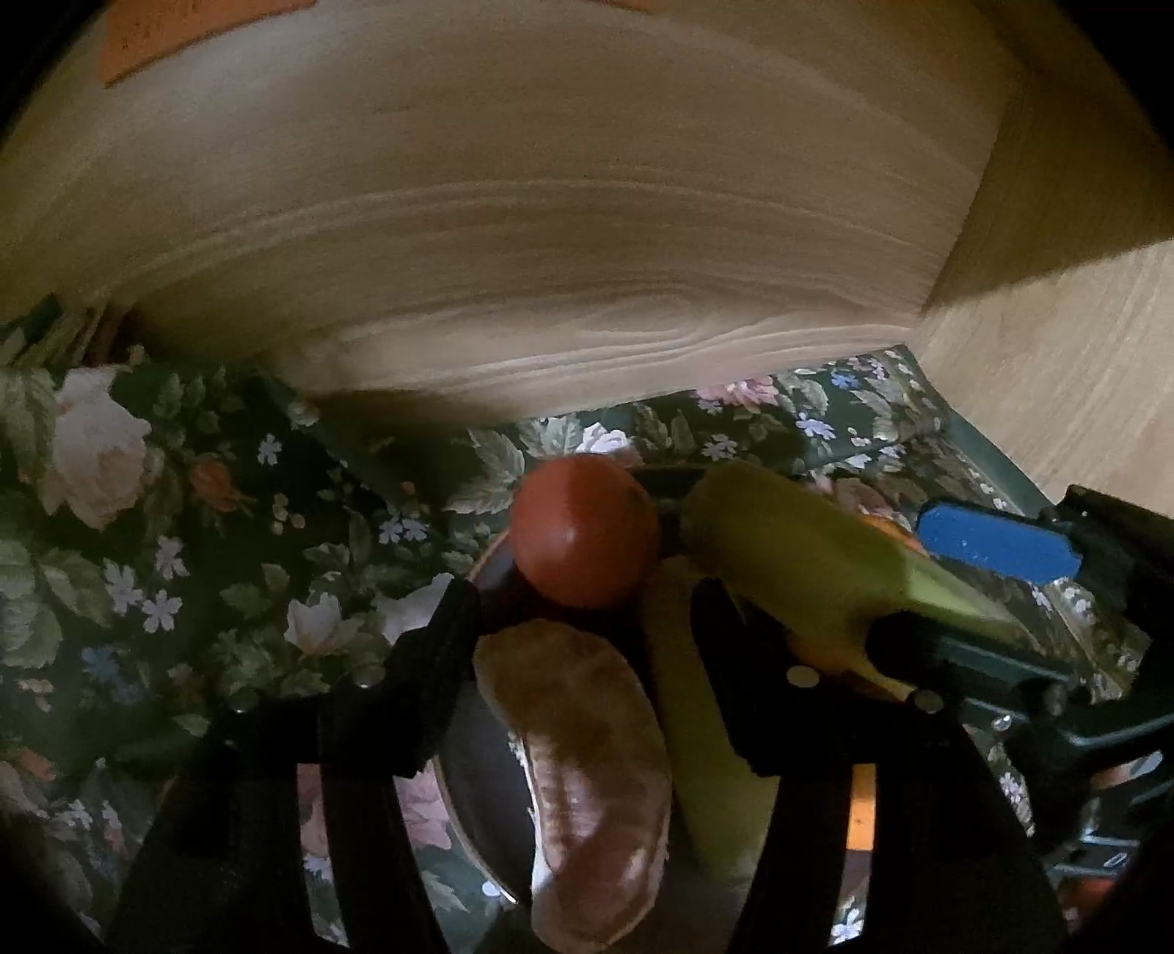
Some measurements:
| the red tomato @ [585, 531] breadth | 4.5cm |
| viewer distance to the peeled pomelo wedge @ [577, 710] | 11.5cm |
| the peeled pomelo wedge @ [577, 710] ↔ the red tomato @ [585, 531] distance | 5.2cm |
